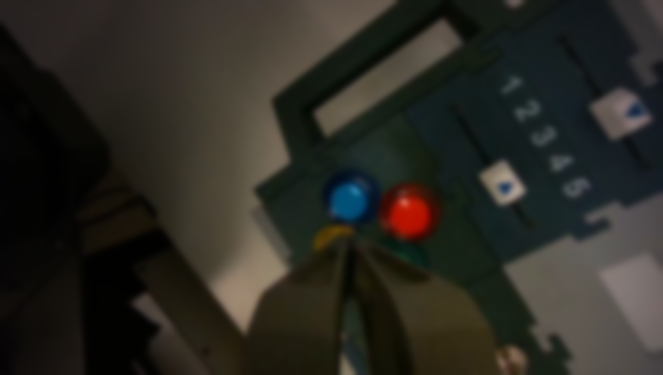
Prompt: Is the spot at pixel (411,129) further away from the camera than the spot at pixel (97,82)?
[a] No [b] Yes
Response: a

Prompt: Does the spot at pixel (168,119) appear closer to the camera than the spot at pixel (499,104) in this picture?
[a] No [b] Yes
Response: a

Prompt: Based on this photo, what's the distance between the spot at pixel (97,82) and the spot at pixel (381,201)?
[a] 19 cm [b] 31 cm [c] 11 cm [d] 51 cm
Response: b

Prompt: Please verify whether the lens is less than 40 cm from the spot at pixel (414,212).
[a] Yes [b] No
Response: a

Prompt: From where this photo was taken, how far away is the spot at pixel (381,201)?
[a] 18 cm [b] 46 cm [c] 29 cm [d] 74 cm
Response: a

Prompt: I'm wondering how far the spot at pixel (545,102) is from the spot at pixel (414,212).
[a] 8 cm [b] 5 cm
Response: a

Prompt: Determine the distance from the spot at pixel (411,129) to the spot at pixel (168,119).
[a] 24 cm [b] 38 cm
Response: a

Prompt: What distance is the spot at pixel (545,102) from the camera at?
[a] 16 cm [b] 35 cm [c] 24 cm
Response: a

